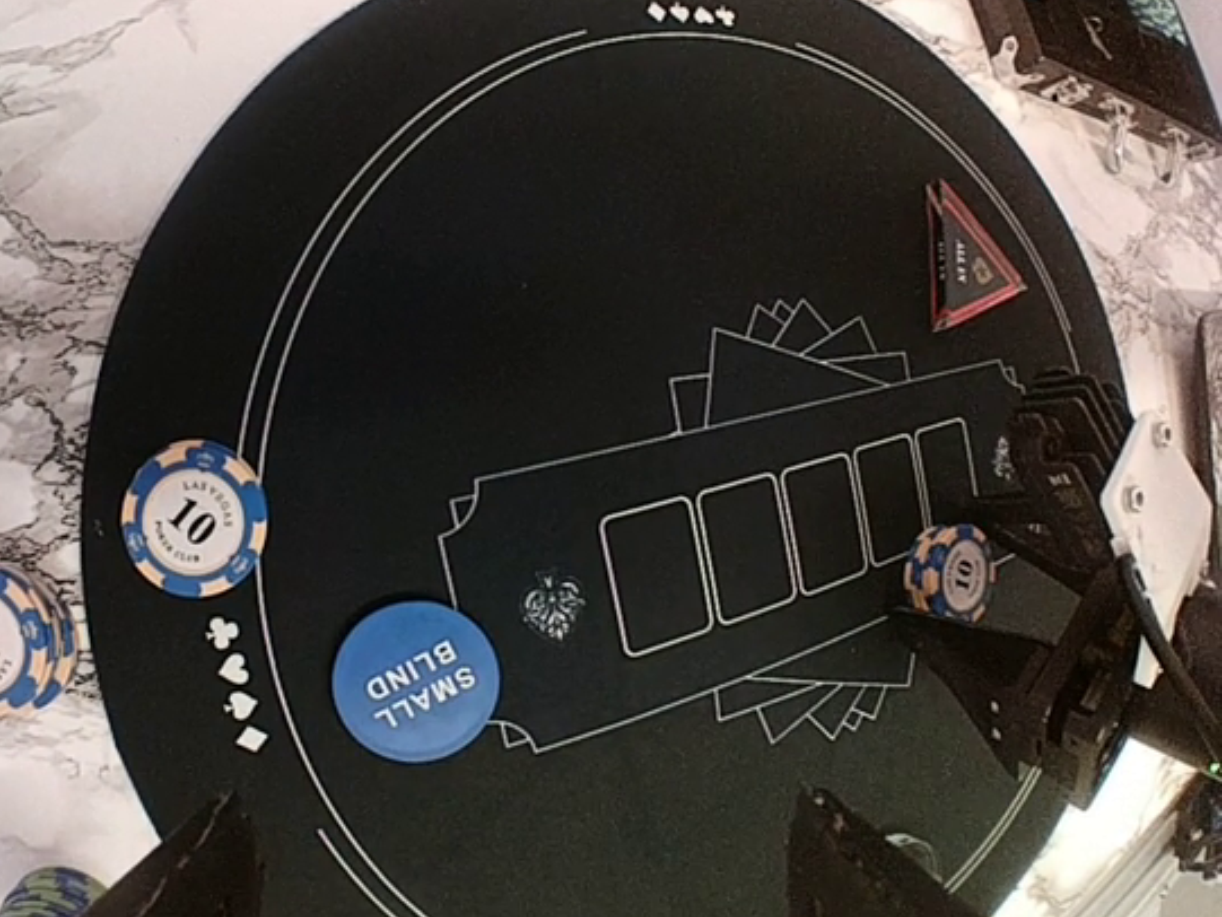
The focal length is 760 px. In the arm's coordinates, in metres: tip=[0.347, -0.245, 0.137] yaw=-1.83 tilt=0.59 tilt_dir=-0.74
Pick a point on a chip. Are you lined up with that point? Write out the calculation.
Chip: pixel (195, 504)
Going straight down, the gripper lands at: (394, 669)
Offset right in the picture ≈ -0.054 m
Offset up in the picture ≈ 0.047 m
Picture right, in the arm's axes = (cos(yaw), sin(yaw)) = (cos(-1.83), sin(-1.83)) = (-0.256, -0.967)
Picture up, in the arm's axes = (-sin(yaw), cos(yaw)) = (0.967, -0.256)
Move = offset right × picture right + offset up × picture up = -0.054 × (-0.256, -0.967) + 0.047 × (0.967, -0.256) = (0.059, 0.040) m
Target = tip + move = (0.347, -0.245) + (0.059, 0.040) = (0.406, -0.205) m
Length of the move = √(0.059² + 0.040²) = 0.071 m
Lined up (within 0.02 m)? 0.071 ≥ 0.02, so no
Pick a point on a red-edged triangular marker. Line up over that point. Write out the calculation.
Red-edged triangular marker: pixel (974, 278)
Going straight down, the gripper lands at: (394, 669)
Offset right in the picture ≈ 0.248 m
Offset up in the picture ≈ 0.139 m
Picture right, in the arm's axes = (cos(yaw), sin(yaw)) = (cos(-1.83), sin(-1.83)) = (-0.256, -0.967)
Picture up, in the arm's axes = (-sin(yaw), cos(yaw)) = (0.967, -0.256)
Move = offset right × picture right + offset up × picture up = 0.248 × (-0.256, -0.967) + 0.139 × (0.967, -0.256) = (0.071, -0.275) m
Target = tip + move = (0.347, -0.245) + (0.071, -0.275) = (0.418, -0.520) m
Length of the move = √(0.071² + (-0.275)²) = 0.284 m
Lined up already (within 0.02 m)? 0.284 ≥ 0.02, so no
